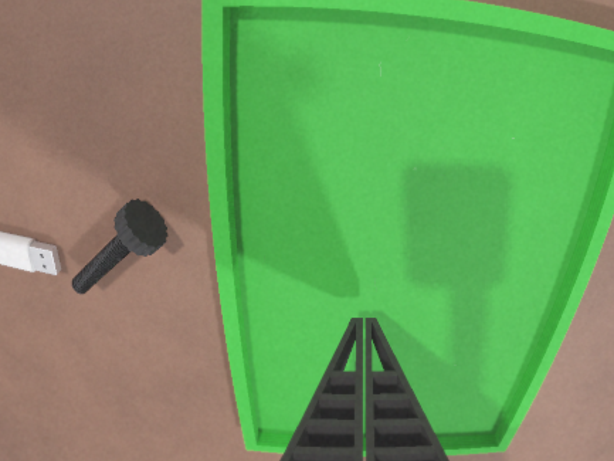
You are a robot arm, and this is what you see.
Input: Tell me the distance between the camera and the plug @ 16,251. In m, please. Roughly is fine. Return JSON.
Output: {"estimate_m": 0.16}
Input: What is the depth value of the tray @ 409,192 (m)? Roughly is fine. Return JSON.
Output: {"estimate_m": 0.14}
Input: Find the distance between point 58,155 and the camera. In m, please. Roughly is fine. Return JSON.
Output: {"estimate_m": 0.15}
